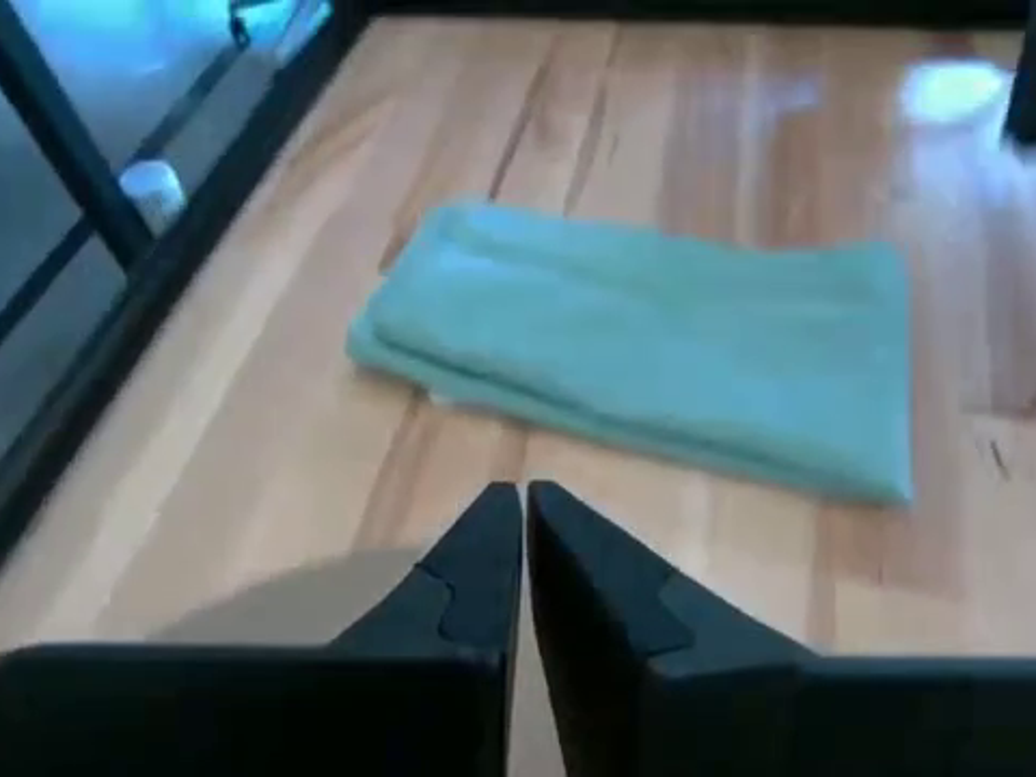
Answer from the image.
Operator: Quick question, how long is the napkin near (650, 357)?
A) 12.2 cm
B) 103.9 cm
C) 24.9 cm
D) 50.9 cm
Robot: C
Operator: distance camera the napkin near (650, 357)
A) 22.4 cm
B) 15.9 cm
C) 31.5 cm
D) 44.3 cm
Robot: C
